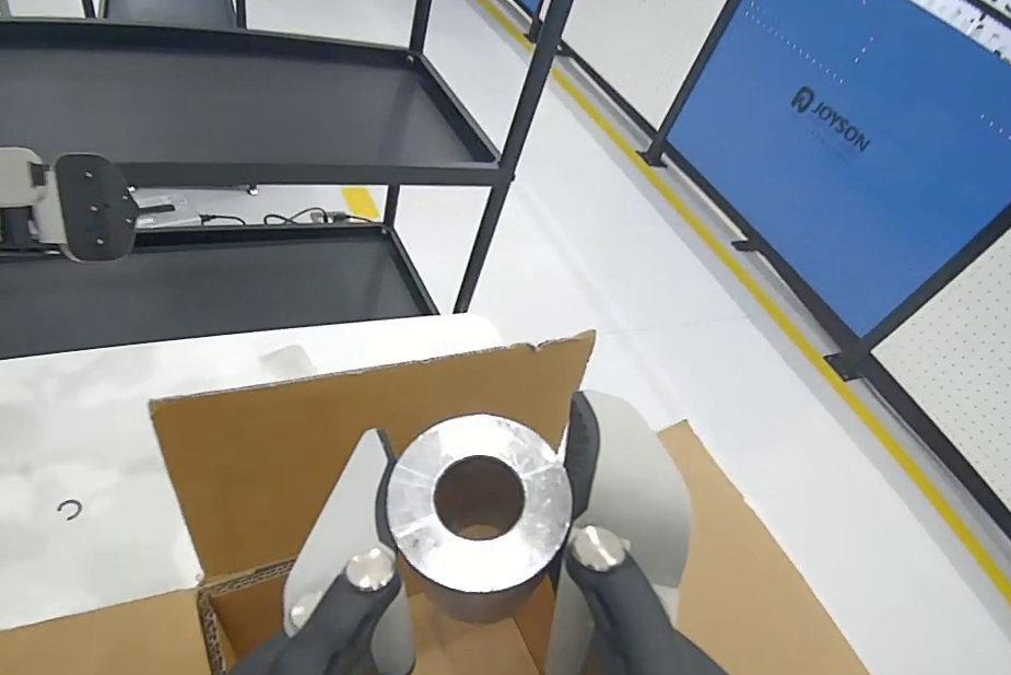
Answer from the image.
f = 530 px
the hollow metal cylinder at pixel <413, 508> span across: 37 mm
